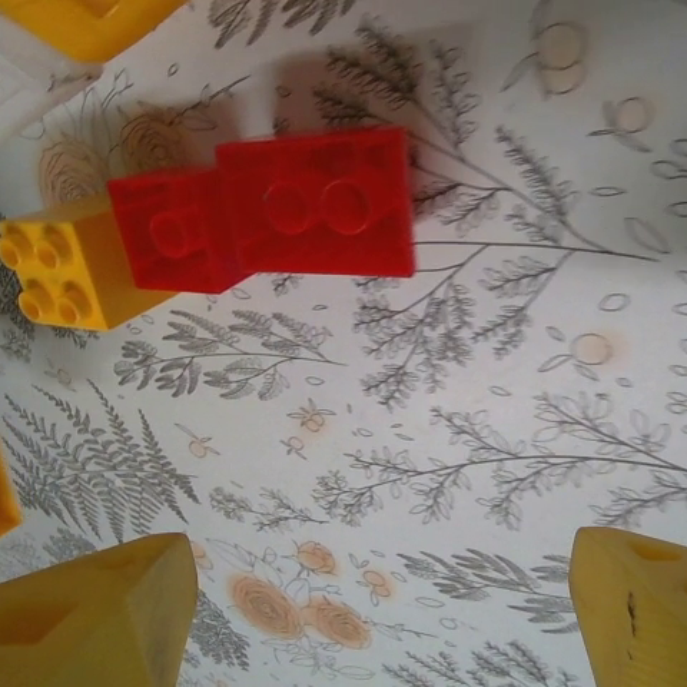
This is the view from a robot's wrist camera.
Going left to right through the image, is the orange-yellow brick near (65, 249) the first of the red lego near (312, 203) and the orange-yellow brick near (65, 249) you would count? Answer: yes
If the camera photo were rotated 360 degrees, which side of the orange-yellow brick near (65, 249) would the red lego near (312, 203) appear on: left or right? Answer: right
